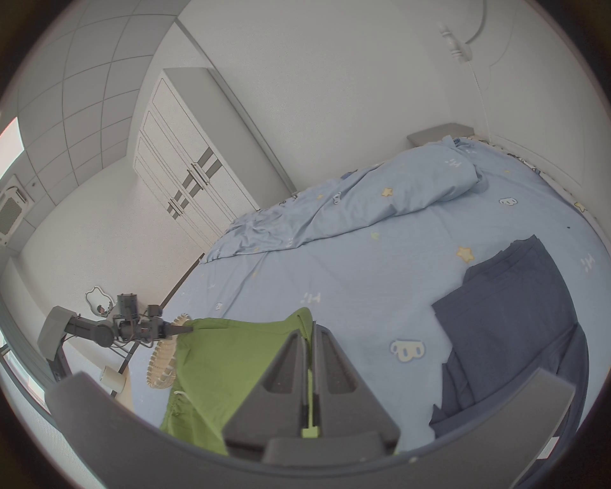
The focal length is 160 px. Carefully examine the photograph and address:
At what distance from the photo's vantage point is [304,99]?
1.045 metres

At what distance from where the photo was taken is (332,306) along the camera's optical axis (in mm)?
324

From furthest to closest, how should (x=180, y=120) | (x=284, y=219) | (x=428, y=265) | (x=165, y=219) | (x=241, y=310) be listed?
(x=165, y=219)
(x=180, y=120)
(x=284, y=219)
(x=241, y=310)
(x=428, y=265)

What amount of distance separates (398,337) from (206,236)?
2.201m

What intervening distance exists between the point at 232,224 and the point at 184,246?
5.693 feet

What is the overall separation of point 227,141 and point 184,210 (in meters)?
1.089

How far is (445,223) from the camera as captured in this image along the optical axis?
12.07 inches

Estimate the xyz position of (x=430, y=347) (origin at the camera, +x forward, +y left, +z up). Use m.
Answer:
(0.174, -0.179, -0.145)

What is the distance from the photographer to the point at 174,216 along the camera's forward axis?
6.121ft

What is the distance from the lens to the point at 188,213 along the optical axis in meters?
1.699

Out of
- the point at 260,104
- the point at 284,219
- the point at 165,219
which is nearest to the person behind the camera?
the point at 284,219

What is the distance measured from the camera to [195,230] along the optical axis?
188.9cm

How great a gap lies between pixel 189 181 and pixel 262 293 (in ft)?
4.992

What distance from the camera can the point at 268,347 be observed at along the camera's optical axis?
0.235 m

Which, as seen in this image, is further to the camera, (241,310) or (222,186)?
(222,186)

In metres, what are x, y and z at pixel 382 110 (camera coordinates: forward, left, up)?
(0.929, -0.576, 0.987)

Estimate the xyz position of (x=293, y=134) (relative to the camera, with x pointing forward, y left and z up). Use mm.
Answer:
(1278, 95, 963)

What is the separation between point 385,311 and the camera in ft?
0.839

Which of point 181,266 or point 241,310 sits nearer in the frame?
point 241,310

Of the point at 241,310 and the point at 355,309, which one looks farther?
the point at 241,310

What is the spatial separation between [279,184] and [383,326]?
1.568m

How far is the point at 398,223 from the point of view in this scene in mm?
399

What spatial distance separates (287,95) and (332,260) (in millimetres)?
1417
